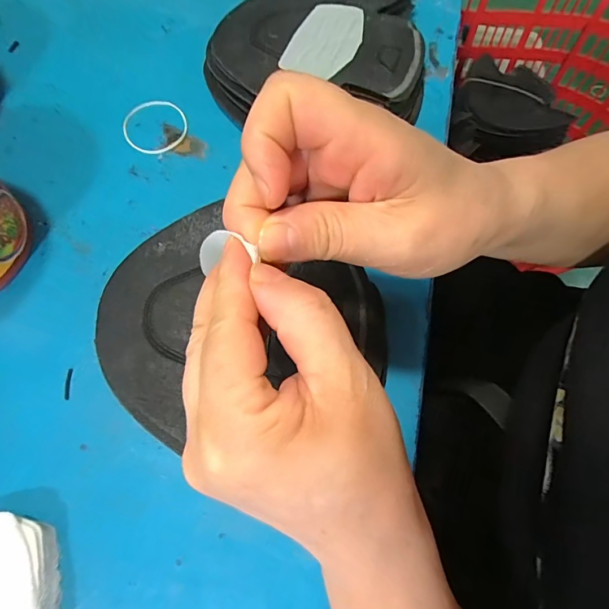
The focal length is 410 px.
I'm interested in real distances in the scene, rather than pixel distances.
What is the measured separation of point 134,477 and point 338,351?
0.185m

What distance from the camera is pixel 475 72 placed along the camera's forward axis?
0.711 metres

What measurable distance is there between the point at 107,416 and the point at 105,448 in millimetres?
20

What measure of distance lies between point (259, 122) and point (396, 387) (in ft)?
0.639

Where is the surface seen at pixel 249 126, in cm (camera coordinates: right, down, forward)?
(-1.9, -6.1, 13.8)

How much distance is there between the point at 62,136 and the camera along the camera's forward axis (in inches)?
13.16

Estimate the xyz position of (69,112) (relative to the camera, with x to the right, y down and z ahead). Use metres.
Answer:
(-0.199, -0.162, 0.343)

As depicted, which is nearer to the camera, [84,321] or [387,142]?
[387,142]

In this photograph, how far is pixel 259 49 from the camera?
0.332 m

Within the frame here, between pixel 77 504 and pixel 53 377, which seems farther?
pixel 53 377

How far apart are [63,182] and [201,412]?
11.02 inches

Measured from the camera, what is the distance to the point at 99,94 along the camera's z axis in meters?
0.351

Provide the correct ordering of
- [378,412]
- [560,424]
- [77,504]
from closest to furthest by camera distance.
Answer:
[378,412]
[560,424]
[77,504]

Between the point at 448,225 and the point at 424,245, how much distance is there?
0.041ft

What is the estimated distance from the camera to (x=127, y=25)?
38.4cm

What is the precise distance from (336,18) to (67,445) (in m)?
0.382

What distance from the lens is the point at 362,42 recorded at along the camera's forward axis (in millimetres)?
333

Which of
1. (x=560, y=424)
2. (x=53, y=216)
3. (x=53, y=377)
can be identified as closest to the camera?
(x=560, y=424)

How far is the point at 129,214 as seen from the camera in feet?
1.022

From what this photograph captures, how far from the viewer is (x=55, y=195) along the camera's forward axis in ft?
1.030

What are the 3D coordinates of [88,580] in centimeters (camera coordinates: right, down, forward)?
(-12.2, 15.7, 23.1)

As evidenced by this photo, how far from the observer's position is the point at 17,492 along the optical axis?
0.245 metres

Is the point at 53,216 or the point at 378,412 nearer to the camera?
the point at 378,412
